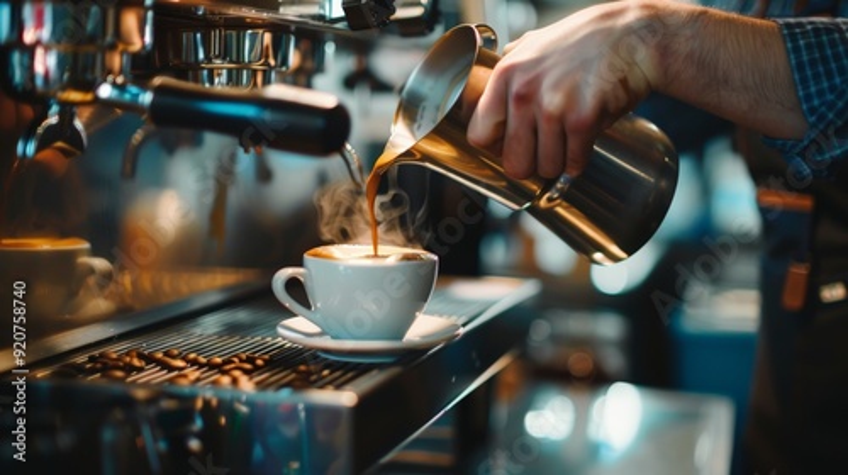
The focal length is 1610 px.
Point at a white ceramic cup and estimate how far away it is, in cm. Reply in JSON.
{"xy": [360, 289], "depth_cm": 108.1}
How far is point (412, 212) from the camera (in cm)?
154.0
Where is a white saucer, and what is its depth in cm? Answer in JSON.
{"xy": [370, 346], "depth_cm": 104.0}
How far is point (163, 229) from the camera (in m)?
1.23
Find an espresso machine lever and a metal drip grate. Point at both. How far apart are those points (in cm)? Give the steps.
Espresso machine lever: at (241, 114), depth ≈ 105.2 cm
Metal drip grate: at (238, 350), depth ≈ 109.5 cm
Offset across the image ≈ 15.8 cm
Depth offset = 109.5 - 105.2 = 4.3 cm
Distance = √(offset across the image² + depth offset²) = √(15.8² + 4.3²) = 16.4 cm
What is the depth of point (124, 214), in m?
1.17
